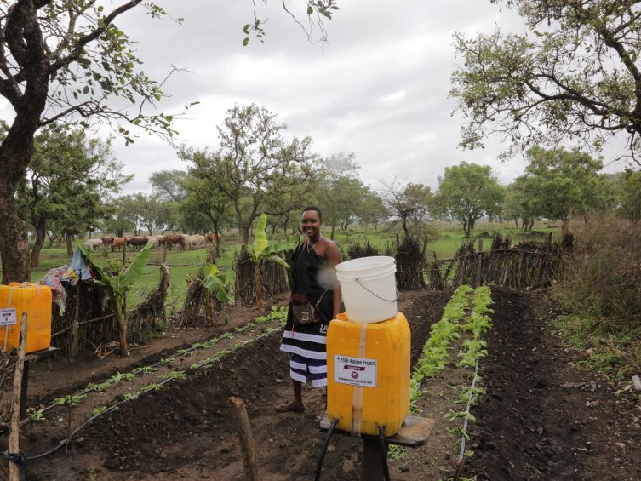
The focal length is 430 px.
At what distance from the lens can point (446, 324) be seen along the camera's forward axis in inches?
281

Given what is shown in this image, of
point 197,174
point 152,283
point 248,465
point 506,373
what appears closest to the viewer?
point 248,465

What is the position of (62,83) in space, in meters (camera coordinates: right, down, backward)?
(-3.94, -2.39, -6.43)

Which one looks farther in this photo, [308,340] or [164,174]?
[164,174]

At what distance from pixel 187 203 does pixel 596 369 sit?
25645mm

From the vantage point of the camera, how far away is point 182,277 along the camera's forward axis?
60.8 ft

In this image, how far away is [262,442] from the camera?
13.7 feet

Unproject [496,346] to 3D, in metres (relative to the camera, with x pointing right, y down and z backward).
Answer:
(2.73, 1.64, -6.68)

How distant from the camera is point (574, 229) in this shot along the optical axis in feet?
35.0

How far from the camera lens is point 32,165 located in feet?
64.3

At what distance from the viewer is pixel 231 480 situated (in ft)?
11.6

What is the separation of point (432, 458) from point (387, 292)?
196cm

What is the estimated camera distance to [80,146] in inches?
871

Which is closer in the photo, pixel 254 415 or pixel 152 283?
pixel 254 415

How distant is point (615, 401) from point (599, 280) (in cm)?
274

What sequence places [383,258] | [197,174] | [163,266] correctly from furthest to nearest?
[197,174], [163,266], [383,258]

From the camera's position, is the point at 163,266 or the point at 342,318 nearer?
the point at 342,318

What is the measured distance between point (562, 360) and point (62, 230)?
78.0ft

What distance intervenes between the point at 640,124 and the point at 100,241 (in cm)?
3919

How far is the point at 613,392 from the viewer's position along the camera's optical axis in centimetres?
523

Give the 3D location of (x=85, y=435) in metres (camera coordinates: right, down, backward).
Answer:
(-2.21, 1.84, -3.97)

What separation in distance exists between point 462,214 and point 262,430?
46982 millimetres

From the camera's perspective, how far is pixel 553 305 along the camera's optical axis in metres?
9.24
